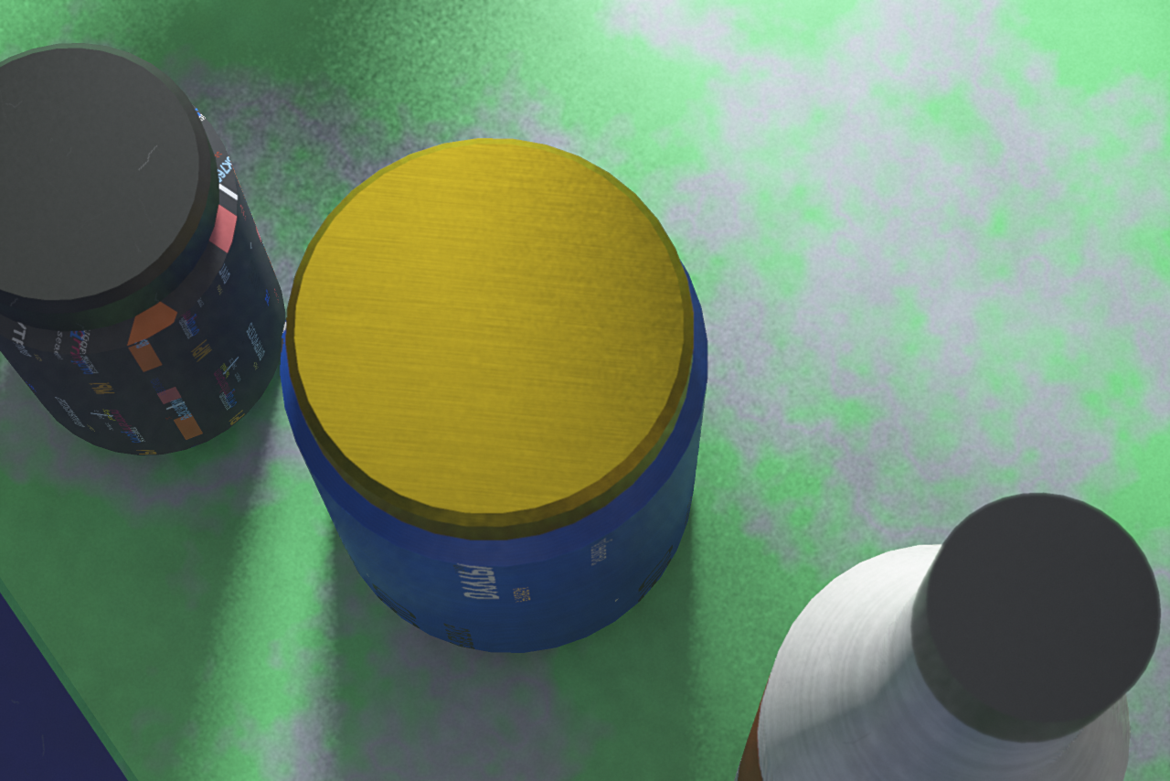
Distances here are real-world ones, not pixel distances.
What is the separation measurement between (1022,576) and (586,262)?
157mm

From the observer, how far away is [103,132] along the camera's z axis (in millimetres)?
472

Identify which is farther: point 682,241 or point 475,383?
point 682,241

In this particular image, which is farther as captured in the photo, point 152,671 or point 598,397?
point 152,671

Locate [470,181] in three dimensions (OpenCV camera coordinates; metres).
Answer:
(-0.022, -0.039, 0.455)

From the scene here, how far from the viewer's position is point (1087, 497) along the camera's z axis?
553 millimetres

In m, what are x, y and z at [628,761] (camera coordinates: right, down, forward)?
(0.010, 0.082, 0.536)

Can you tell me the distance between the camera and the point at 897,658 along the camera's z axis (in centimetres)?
34.3

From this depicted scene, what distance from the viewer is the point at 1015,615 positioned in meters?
0.311

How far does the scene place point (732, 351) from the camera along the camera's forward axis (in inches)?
22.19

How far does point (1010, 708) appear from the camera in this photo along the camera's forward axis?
307 mm

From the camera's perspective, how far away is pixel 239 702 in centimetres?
54.1

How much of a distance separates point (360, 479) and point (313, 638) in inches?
4.49

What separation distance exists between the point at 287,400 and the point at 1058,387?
0.631 feet

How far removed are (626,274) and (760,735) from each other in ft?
0.295

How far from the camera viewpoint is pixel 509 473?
0.439 metres

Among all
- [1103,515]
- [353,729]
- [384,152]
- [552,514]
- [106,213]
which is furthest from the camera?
[384,152]
